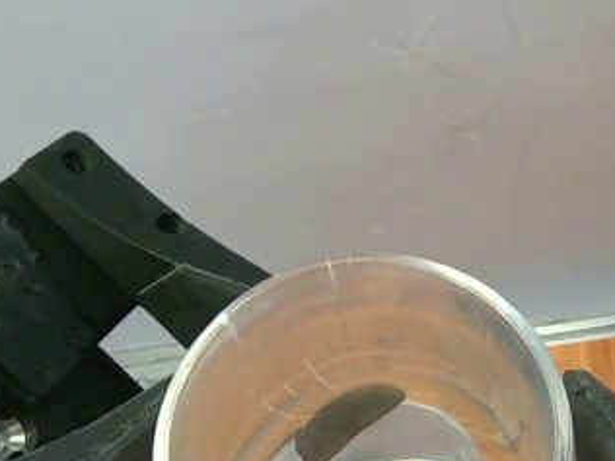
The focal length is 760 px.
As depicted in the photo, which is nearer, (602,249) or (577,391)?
(577,391)

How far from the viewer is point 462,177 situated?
54.7cm

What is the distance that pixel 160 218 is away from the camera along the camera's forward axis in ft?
0.72

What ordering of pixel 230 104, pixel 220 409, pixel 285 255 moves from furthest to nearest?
1. pixel 285 255
2. pixel 230 104
3. pixel 220 409

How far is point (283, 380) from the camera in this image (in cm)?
13.1

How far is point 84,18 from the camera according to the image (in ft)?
1.67

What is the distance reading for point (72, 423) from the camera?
0.719 ft

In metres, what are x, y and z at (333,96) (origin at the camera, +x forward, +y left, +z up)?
(0.517, -0.019, 0.089)

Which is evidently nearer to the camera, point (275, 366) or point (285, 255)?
point (275, 366)

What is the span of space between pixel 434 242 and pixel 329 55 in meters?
0.18

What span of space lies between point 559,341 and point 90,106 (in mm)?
391

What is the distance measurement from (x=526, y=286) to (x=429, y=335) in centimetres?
51.8

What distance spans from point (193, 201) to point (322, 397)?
0.48m

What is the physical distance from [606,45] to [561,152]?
3.39 inches

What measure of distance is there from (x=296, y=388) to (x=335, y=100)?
402 millimetres

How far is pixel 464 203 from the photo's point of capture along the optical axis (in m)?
0.56

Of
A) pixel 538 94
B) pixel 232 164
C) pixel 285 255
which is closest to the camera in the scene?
pixel 538 94

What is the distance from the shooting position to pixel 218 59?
512 mm

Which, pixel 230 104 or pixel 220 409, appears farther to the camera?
pixel 230 104

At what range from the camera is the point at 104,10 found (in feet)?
1.65

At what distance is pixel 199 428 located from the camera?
0.12m

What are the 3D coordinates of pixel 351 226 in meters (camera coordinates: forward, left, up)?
(0.598, -0.036, 0.002)

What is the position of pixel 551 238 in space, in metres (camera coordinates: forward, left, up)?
(0.574, -0.191, -0.006)
